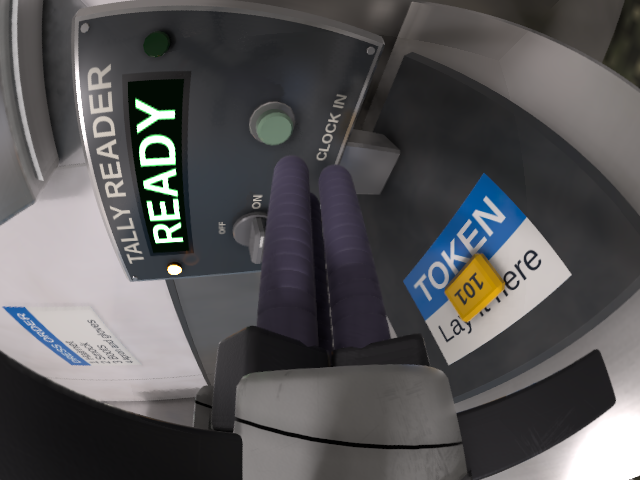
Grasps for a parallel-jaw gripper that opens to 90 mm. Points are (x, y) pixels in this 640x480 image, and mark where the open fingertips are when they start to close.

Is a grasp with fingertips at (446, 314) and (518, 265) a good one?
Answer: Yes

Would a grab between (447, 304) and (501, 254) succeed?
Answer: Yes

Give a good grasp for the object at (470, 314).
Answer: [[455, 259], [496, 316]]

